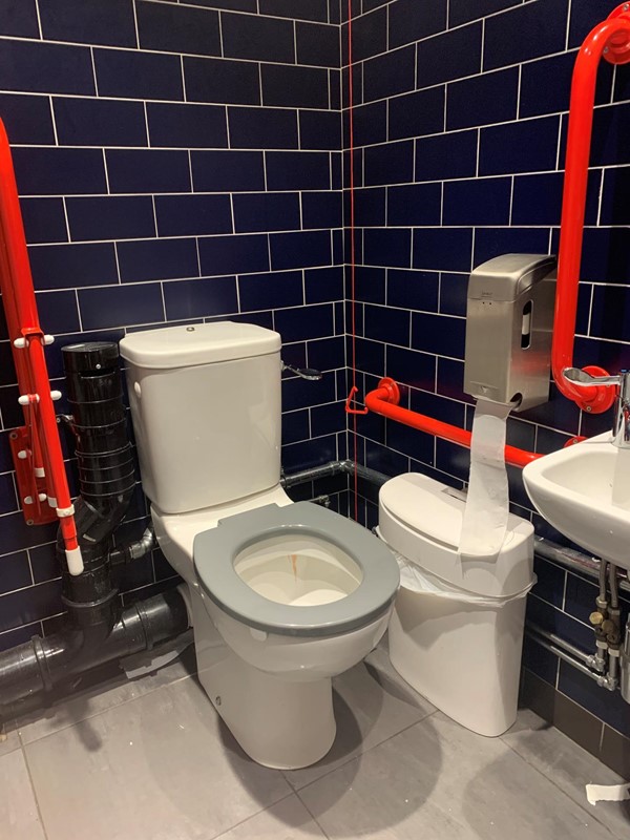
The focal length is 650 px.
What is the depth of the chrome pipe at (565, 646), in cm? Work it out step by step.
Opposite edges: (527, 632), (603, 666)
Actual size ≈ 19.3 cm
Size in pixels = √((603 − 527)² + (666 − 632)²) = 83 px
Distance from the camera = focal length × actual size / size in pixels = 650 × 19.3 / 83 = 151.1 cm
